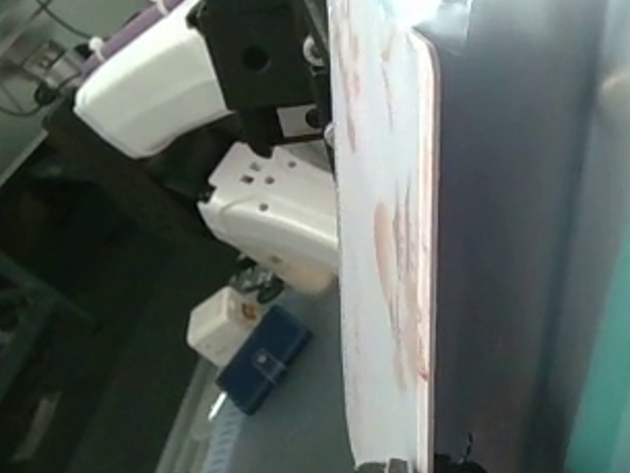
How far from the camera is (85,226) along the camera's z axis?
4.551 m

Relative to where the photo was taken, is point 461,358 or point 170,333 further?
point 170,333

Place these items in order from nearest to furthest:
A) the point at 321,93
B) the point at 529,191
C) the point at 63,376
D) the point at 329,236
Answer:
the point at 529,191
the point at 321,93
the point at 329,236
the point at 63,376

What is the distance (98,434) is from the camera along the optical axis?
313.1 cm

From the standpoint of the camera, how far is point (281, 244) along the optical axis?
510 mm

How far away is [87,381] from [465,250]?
11.794ft

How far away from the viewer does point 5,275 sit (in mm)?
3753

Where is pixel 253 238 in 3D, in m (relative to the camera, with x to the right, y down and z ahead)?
(-0.037, 0.001, 0.518)

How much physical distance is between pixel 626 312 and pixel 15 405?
382.7 centimetres

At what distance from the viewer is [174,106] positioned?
43.2 cm

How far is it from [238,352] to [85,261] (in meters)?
3.517

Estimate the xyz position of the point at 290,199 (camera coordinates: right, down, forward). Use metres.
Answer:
(-0.014, -0.023, 0.505)

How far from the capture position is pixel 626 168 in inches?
3.26

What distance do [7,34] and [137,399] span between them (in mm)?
2361

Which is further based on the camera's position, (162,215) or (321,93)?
(162,215)

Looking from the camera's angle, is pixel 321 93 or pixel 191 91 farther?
pixel 191 91

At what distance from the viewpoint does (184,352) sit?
3.006m

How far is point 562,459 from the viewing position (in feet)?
0.334

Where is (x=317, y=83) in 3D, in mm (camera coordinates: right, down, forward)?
(1, -34, 183)

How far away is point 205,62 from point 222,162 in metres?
0.148

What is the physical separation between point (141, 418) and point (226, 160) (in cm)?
256.9

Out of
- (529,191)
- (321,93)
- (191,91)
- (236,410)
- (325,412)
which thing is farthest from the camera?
(236,410)

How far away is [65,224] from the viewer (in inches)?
180.04
